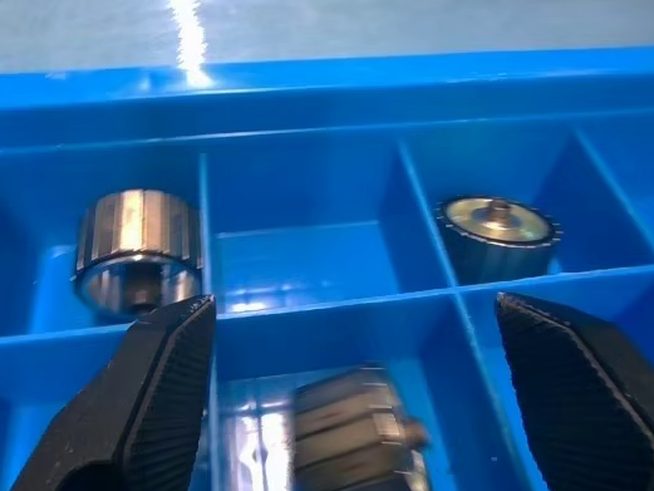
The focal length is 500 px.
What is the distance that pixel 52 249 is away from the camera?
0.487 feet

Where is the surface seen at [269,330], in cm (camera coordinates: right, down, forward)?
(-1.4, 2.1, 12.0)

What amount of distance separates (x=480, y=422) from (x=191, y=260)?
3.17 inches

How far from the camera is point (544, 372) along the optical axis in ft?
0.283

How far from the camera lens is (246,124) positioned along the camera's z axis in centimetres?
13.2

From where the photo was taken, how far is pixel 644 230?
0.459ft

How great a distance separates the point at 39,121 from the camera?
11.8cm

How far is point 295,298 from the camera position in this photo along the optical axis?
0.500 ft

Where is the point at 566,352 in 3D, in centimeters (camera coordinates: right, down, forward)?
(3.8, 1.7, 7.9)

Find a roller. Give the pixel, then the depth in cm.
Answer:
(357, 461), 10.5 cm

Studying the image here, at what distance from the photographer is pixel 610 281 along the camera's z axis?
0.435ft

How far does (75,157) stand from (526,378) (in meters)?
0.119

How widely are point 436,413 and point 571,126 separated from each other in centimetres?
9.6

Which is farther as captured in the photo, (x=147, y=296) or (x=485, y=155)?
(x=485, y=155)

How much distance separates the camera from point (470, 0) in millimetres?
294

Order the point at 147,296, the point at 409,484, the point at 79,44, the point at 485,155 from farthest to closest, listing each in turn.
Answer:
1. the point at 79,44
2. the point at 485,155
3. the point at 147,296
4. the point at 409,484

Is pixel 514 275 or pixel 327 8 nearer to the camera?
pixel 514 275

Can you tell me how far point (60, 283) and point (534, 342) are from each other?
0.130 meters
